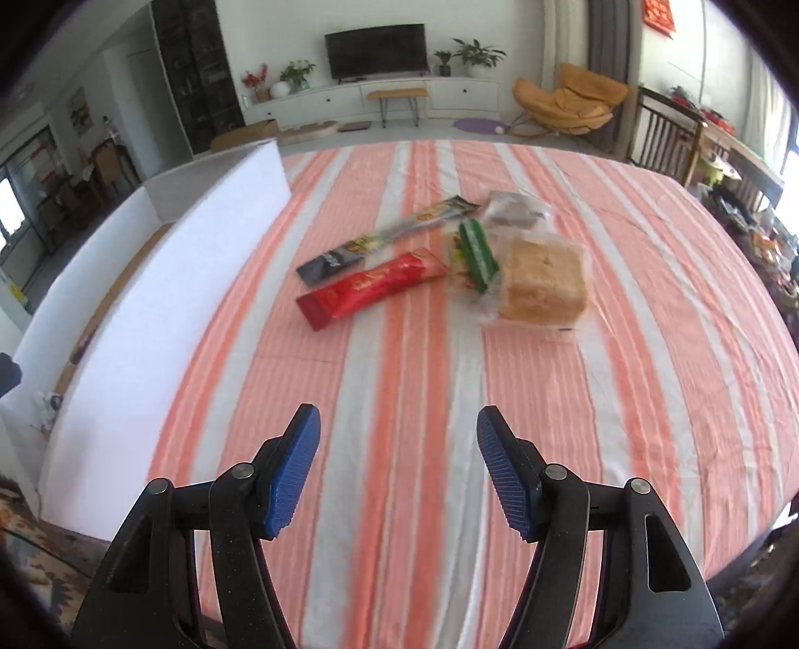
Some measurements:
right or left: where does the bread have to go to get to the red packet? Return JSON. Answer: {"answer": "left"}
The gripper's maximum opening is 4 cm. Is the red packet too wide to go between the fingers? Return JSON. Answer: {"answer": false}
